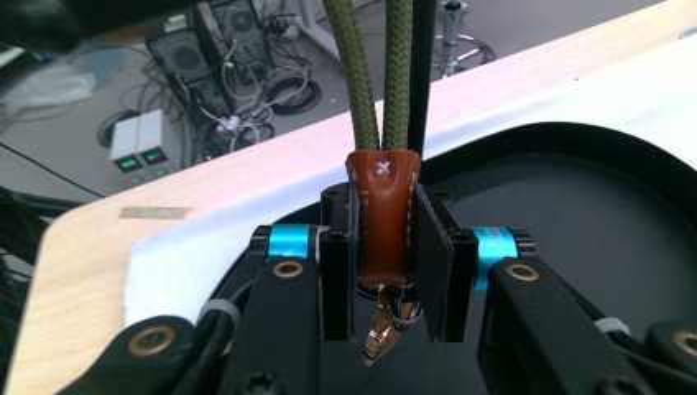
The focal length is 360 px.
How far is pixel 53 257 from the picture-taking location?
0.29 metres

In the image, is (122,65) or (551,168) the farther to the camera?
(122,65)

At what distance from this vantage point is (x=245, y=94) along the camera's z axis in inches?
60.07

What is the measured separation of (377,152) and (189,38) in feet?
4.42

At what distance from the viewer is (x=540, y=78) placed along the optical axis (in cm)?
35.3

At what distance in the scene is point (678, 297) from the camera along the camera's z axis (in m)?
0.19

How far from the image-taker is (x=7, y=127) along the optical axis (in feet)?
5.86

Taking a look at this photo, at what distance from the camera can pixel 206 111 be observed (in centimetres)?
140.6

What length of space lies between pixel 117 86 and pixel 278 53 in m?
0.91

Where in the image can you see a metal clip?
(378, 339)

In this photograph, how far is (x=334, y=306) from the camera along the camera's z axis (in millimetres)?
75

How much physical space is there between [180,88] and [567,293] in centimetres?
151.0

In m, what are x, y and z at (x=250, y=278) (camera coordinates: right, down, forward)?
(-0.020, 0.017, 0.073)

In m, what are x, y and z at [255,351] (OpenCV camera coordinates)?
(-0.013, 0.021, 0.049)

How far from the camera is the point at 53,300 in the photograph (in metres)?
0.27

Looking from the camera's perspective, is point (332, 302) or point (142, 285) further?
point (142, 285)

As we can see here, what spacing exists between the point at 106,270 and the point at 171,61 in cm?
119.3

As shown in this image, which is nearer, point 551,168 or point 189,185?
point 551,168
